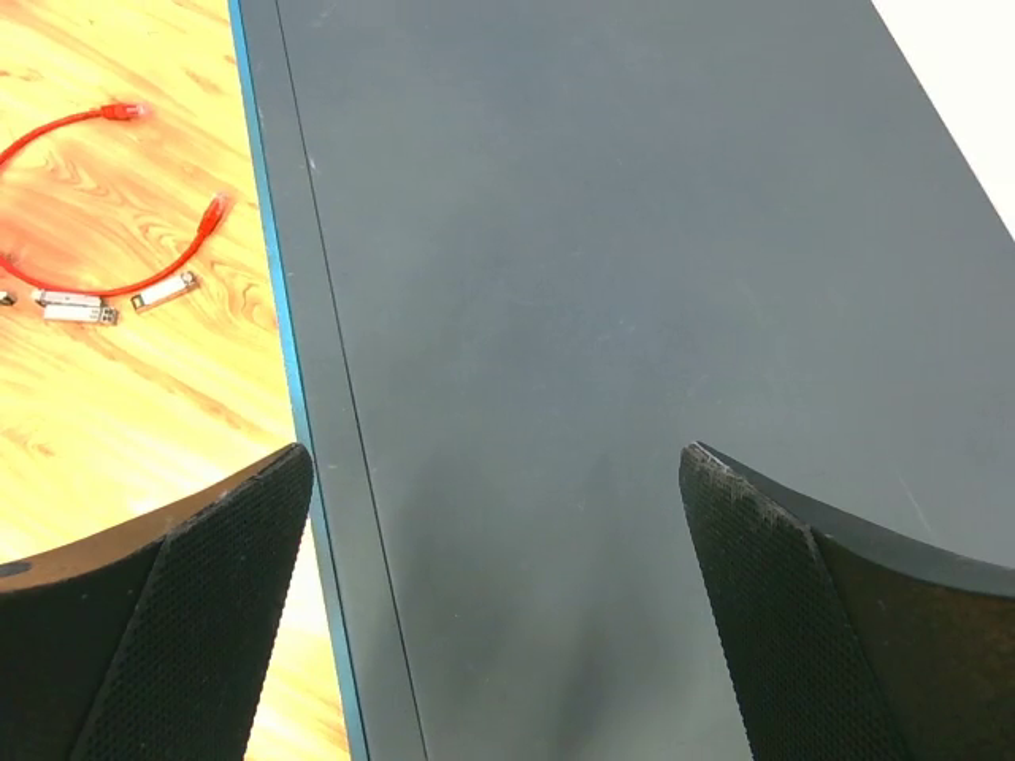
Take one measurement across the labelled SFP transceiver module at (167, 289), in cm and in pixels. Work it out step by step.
Physical span ≈ 5.7 cm
Edge pixels: (134, 306), (195, 276)
Span in the image = √((195 − 134)² + (306 − 276)²) = 68 px
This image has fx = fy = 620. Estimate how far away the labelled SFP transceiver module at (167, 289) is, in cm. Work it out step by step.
Distance = focal length × physical span / span in the image = 620 × 5.7 / 68 = 52.0 cm
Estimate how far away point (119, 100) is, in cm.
59.4
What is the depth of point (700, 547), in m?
0.137
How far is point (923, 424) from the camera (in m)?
0.216
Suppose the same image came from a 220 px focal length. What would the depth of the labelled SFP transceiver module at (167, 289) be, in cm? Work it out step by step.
Distance = focal length × physical span / span in the image = 220 × 5.7 / 68 = 18.4 cm
